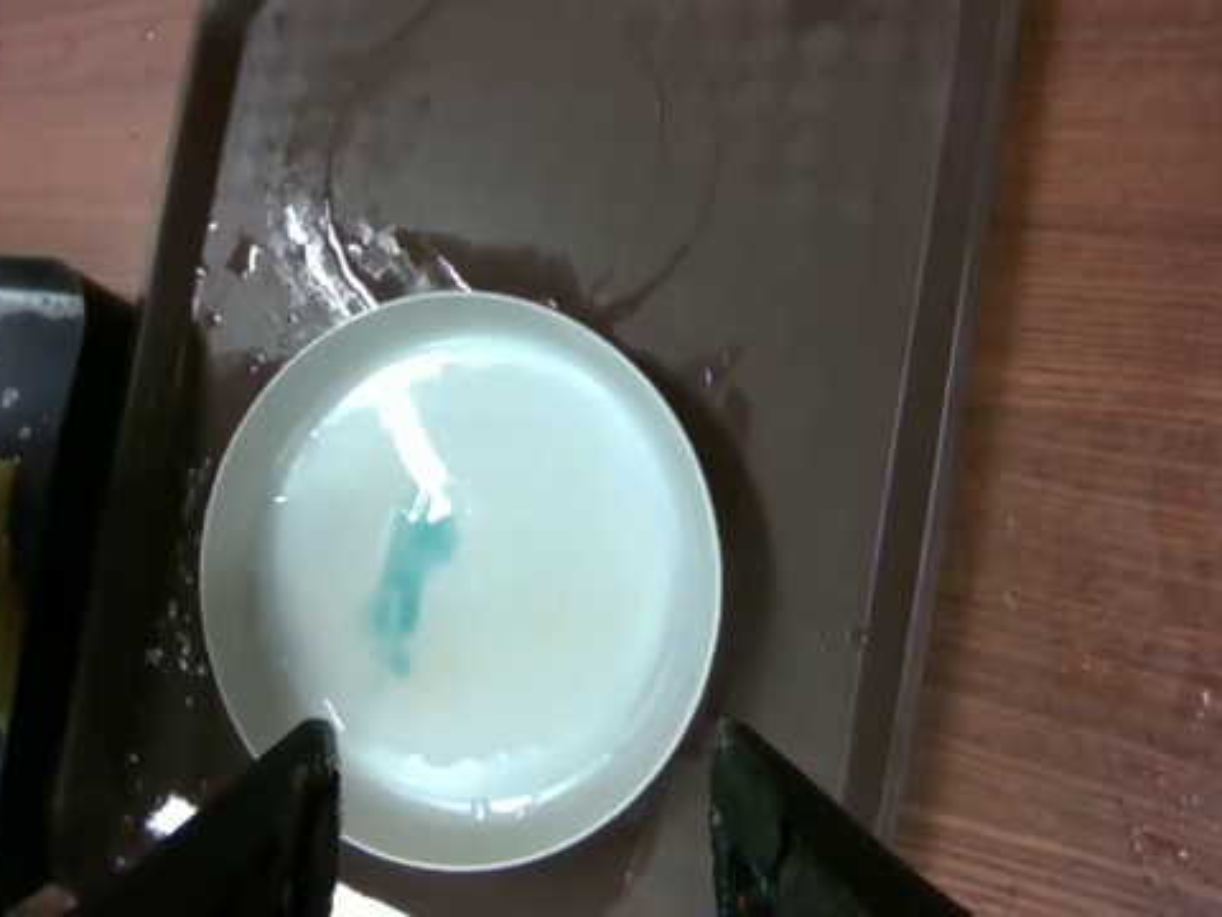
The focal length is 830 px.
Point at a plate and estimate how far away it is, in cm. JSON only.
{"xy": [479, 599], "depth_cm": 28.1}
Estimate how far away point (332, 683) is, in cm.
29.8
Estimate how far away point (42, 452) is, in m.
0.359
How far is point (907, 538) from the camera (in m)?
0.239
